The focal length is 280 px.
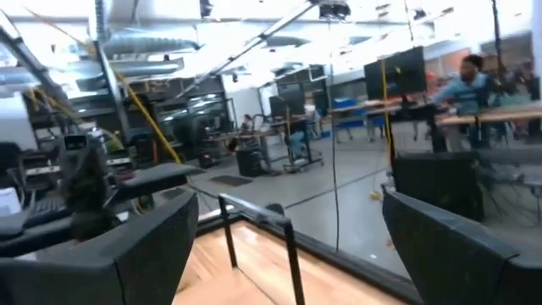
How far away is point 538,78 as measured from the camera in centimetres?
219.0

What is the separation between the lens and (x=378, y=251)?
1956 mm

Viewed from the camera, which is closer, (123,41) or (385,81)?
(385,81)

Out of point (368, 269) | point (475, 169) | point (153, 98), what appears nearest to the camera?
point (368, 269)

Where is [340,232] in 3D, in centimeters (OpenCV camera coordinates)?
(59.4, 66.6, 232.2)

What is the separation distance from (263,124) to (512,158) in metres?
3.302

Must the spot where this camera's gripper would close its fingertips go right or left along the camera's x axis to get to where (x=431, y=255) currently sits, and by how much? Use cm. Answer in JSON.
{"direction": "right", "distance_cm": 3.8}

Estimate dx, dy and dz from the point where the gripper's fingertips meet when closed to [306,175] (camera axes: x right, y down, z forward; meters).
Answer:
(0.553, 0.314, 4.089)

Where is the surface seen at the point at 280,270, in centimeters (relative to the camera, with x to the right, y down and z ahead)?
(2.0, 22.3, 52.2)

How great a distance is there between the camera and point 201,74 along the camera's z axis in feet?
15.465

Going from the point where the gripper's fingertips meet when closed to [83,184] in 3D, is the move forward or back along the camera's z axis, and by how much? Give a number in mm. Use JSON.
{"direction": "forward", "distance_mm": 412}

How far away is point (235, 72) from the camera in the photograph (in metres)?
4.761

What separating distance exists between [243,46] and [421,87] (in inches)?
125.45

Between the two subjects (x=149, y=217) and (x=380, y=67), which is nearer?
(x=149, y=217)

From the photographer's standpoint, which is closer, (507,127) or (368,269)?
(368,269)

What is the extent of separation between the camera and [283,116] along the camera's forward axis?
14.369 ft

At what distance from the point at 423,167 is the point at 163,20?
3.767 meters

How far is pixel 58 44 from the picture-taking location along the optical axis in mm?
3726

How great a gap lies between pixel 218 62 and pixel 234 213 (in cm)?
433.3

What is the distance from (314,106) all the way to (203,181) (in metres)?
2.353

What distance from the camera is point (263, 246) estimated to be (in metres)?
0.629

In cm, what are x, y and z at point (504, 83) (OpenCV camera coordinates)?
(196.5, -59.2, 227.3)

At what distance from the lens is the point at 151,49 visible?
405.4 centimetres

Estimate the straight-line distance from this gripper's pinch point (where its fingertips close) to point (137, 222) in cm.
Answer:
5.8

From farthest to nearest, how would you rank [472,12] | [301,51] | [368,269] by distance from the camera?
[301,51]
[472,12]
[368,269]

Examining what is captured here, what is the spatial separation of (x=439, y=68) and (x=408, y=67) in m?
2.166

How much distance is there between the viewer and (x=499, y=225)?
191.0 centimetres
